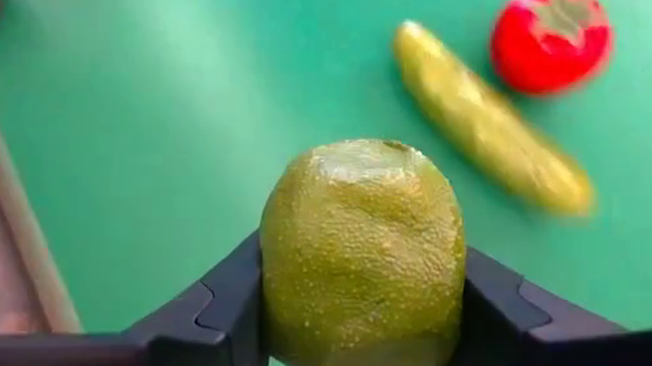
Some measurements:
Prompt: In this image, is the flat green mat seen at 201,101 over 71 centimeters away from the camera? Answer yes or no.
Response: no

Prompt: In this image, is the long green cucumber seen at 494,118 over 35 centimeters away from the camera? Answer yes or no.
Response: no

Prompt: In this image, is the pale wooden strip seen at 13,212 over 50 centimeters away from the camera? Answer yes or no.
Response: no

